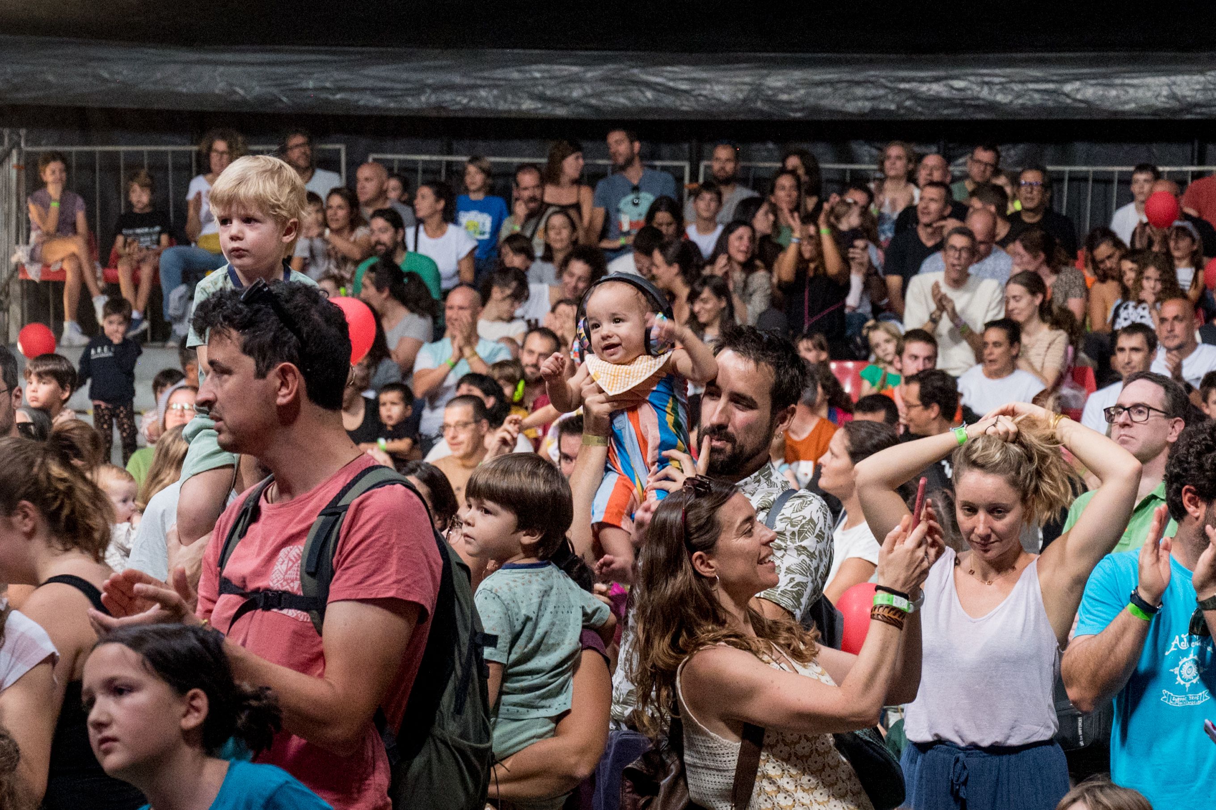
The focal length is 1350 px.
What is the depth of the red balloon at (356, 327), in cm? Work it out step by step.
Edge pixels: (333, 297), (356, 364)
Physical size ≈ 23.1 cm
Apparent size = sqrt((356 - 333)^2 + (364 - 297)^2) = 71 px
Distance from the camera = focal length * physical size / apparent size = 1350 * 23.1 / 71 = 439.2 cm
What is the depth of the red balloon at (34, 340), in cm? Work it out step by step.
Edge pixels: (17, 342), (56, 342)
Physical size ≈ 28.2 cm
Apparent size = 56 - 17 = 39 px
Distance from the camera = focal length * physical size / apparent size = 1350 * 28.2 / 39 = 976.2 cm
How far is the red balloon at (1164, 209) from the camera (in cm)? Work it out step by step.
Edge pixels: (1161, 190), (1161, 228)
Physical size ≈ 25.9 cm
Apparent size = 228 - 190 = 38 px
Distance from the camera = focal length * physical size / apparent size = 1350 * 25.9 / 38 = 920.1 cm
